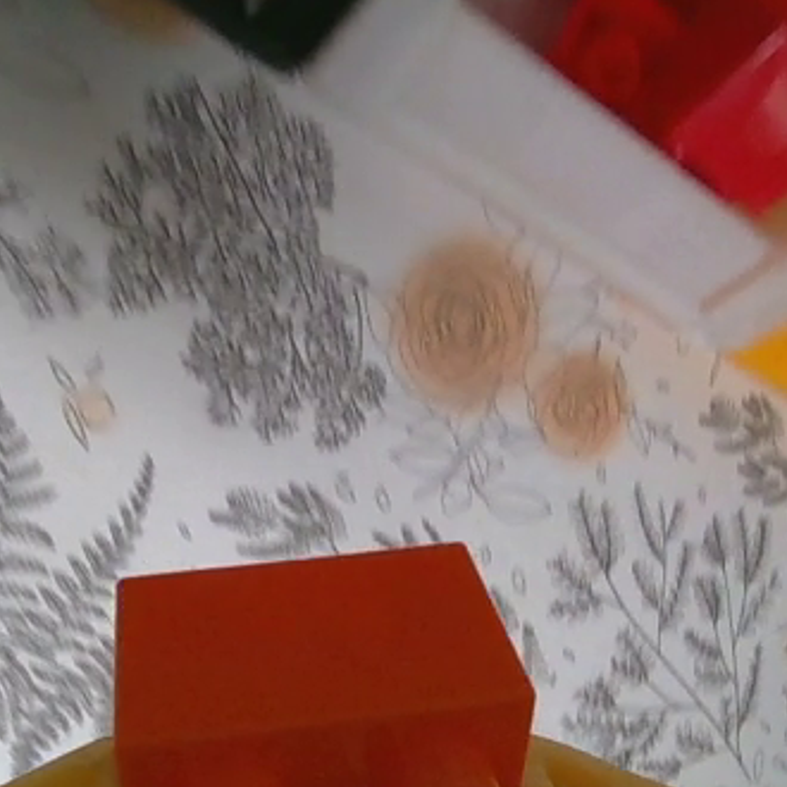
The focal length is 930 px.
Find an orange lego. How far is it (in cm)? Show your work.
Position in the image: (325, 714)
Opposite edges: (122, 782), (518, 782)
Size in pixels = 518 − 122 = 396 px
Actual size ≈ 3.2 cm
Depth = focal length × actual size / size in pixels = 930 × 3.2 / 396 = 7.5 cm
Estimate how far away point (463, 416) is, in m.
0.230
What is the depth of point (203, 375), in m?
0.203
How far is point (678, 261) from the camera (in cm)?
20.0
